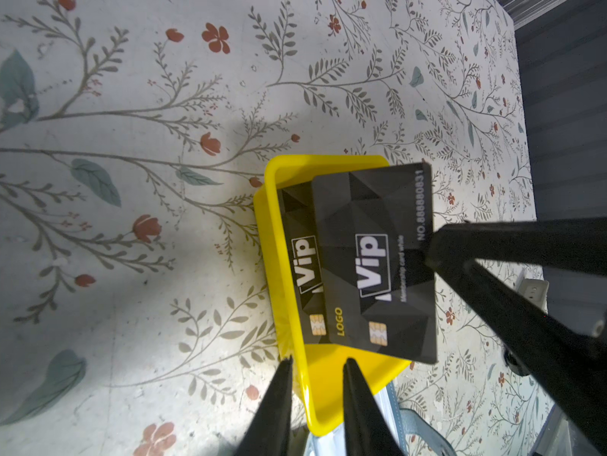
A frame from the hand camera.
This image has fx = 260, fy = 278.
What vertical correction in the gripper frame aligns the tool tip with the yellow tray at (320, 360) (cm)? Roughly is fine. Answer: 5 centimeters down.
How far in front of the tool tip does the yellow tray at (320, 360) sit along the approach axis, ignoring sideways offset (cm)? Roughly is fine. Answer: 4 centimeters.
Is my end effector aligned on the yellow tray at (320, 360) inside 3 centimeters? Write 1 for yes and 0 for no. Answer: 0
